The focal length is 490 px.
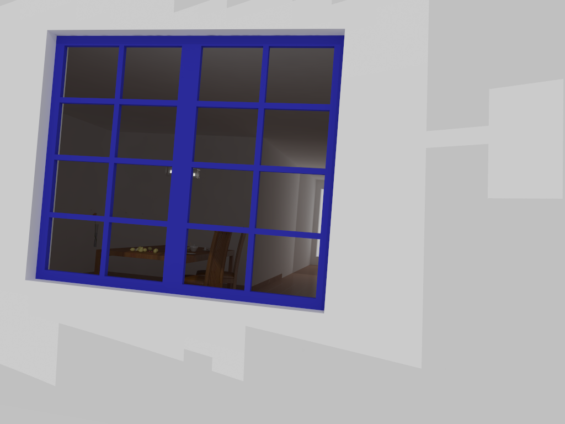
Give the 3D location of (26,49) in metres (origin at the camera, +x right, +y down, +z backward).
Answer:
(-1.48, -0.93, -2.82)

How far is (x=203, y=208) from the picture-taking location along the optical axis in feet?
26.4

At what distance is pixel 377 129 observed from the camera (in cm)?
241

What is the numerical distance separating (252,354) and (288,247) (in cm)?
832

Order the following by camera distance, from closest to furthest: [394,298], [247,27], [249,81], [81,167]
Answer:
[394,298]
[247,27]
[249,81]
[81,167]

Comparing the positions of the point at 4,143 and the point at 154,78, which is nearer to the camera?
the point at 4,143

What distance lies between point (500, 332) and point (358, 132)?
116cm

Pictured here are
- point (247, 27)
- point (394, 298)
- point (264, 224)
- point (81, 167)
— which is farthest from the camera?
point (264, 224)

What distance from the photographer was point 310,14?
2.50 meters

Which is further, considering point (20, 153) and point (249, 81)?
point (249, 81)

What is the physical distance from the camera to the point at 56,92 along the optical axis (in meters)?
2.87

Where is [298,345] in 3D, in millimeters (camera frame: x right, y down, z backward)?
(79, 667, -2449)

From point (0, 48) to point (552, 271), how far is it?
10.5ft

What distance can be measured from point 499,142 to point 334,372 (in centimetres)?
136

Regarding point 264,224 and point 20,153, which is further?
point 264,224

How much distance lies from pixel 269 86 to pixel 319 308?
9.81 ft

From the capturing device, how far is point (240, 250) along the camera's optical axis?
18.9 feet

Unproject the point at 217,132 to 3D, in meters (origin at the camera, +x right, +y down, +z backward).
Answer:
(-1.03, -1.26, -7.73)

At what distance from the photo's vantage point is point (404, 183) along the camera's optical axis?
2.38m

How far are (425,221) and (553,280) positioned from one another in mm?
623

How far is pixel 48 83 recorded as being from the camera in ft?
9.33

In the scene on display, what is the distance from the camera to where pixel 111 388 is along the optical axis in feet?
8.66

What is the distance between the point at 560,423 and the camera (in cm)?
220
